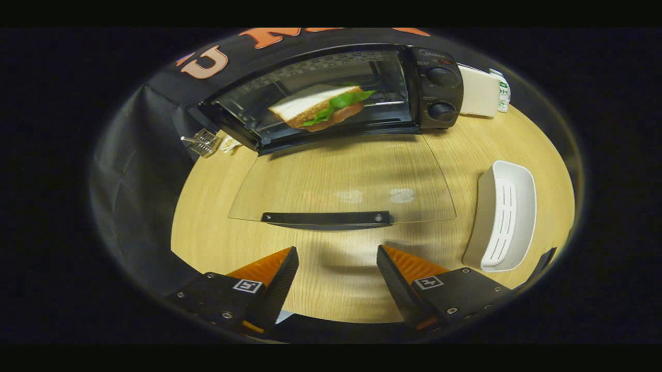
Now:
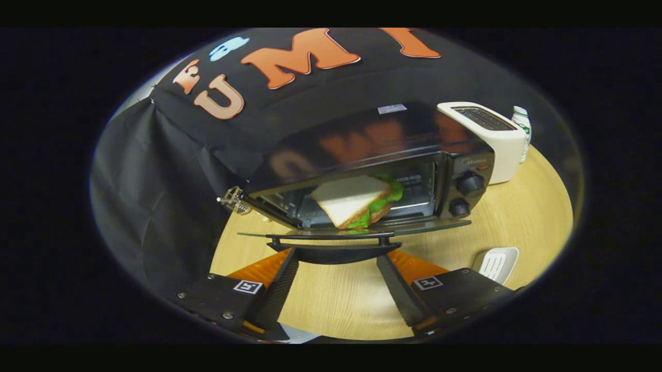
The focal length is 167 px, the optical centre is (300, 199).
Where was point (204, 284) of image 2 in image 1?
on the gripper
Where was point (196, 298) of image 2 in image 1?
on the gripper
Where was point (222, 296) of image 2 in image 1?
on the gripper
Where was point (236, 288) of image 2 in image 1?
on the gripper
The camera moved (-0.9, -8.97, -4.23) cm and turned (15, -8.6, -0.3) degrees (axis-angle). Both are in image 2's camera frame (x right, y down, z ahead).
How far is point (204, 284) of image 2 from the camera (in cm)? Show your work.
In image 1: it moves with the camera, so can't triangulate
Depth ~ 7.0 cm
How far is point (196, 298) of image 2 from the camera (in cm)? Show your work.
In image 1: it moves with the camera, so can't triangulate
Depth ~ 5.5 cm
